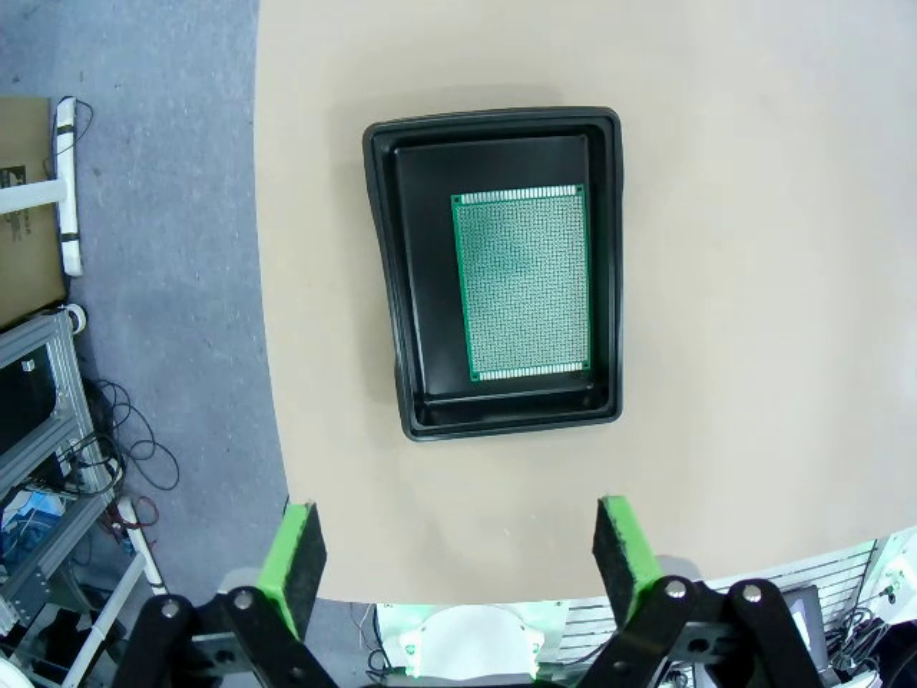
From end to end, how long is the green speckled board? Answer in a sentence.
That's around 11.8 cm.
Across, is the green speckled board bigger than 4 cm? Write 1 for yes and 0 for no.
1
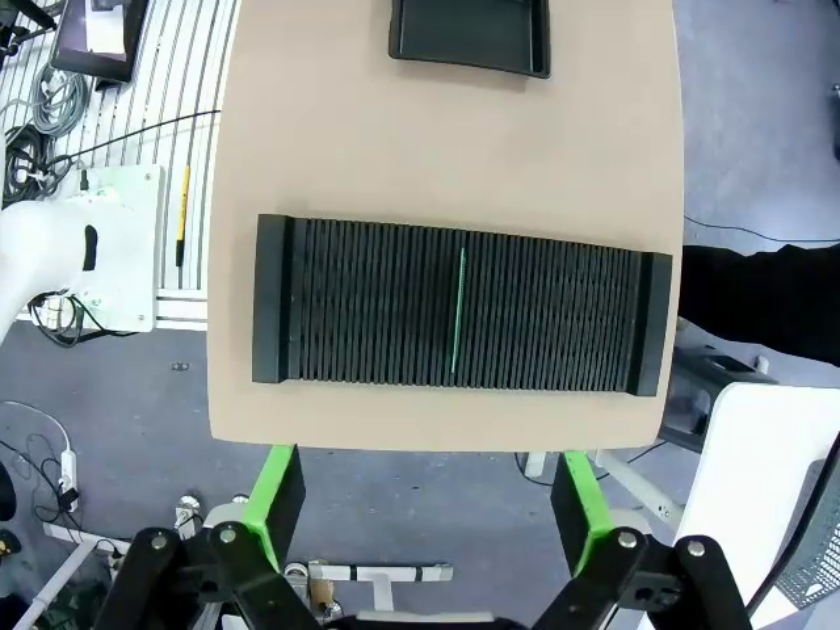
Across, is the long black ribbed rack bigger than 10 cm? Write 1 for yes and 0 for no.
1
